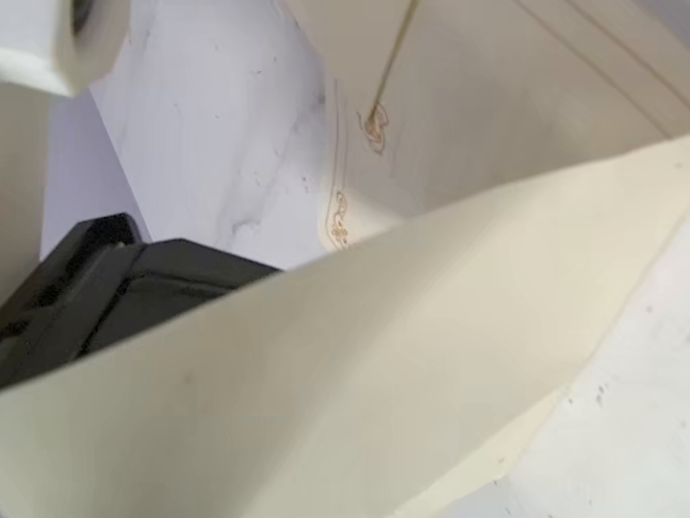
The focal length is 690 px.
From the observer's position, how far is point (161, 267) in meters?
0.150

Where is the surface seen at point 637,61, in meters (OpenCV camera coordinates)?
(0.048, -0.030, 0.109)

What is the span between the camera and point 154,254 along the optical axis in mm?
155

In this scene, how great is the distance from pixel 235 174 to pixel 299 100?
0.096 metres

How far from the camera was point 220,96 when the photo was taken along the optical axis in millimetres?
291

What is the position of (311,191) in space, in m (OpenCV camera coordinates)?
(-0.011, -0.023, 0.251)

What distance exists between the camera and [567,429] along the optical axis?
0.175 meters

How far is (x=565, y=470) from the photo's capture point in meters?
0.183

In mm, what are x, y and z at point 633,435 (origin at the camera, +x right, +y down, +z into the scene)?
(67, 38, 152)

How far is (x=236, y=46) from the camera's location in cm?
25.2

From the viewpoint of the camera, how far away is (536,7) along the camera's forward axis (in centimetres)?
12.3

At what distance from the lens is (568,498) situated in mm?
188

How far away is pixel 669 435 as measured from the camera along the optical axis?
0.142 metres

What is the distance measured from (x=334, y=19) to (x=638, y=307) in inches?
4.08
